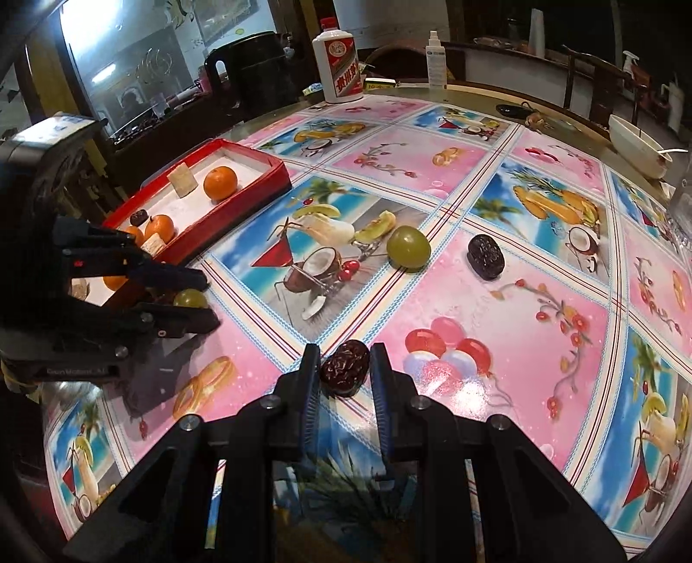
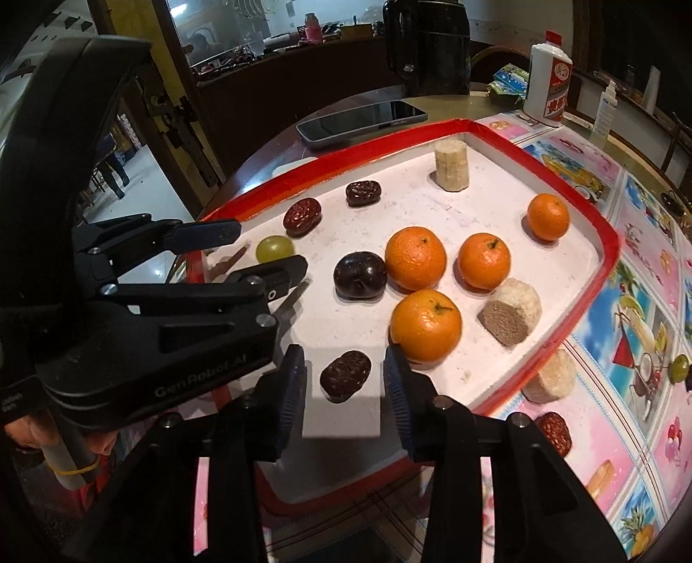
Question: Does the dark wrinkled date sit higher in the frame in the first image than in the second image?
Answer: No

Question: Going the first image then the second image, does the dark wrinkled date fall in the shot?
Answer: No

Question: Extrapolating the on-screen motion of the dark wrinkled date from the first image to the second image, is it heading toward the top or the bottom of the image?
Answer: The top

